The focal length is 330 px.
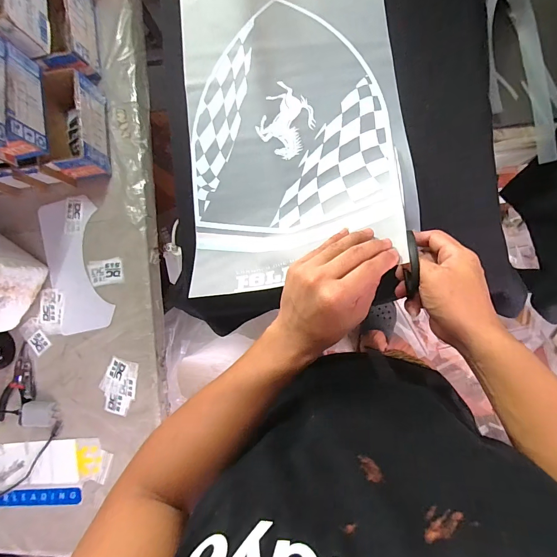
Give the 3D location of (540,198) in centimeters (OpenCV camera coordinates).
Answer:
(41.3, -12.6, 51.4)

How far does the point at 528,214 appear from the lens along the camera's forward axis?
542 mm

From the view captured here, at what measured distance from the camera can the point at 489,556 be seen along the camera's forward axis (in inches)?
6.66

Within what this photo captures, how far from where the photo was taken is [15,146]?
1.575 feet

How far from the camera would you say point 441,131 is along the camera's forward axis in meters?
0.392

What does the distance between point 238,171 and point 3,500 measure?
76.3cm

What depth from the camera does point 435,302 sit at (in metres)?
0.303

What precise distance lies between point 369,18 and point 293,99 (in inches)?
5.34

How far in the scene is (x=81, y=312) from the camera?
637mm

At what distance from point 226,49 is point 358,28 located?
0.176m

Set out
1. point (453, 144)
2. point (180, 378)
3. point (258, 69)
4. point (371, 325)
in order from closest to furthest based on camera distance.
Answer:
point (453, 144) → point (258, 69) → point (180, 378) → point (371, 325)

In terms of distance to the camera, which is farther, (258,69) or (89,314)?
(89,314)

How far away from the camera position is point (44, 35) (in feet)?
1.793

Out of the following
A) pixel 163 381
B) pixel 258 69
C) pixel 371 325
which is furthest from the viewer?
pixel 371 325

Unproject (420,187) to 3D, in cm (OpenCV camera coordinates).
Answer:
(16.8, -10.8, 38.8)

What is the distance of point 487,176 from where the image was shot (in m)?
0.389

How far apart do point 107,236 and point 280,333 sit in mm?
454

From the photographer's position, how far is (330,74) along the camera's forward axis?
1.377ft

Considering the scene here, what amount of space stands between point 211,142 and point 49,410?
577mm

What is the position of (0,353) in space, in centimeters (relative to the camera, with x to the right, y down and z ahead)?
(-52.8, 14.3, 61.9)

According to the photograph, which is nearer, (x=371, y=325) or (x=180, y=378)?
(x=180, y=378)

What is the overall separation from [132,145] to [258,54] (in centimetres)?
29.5
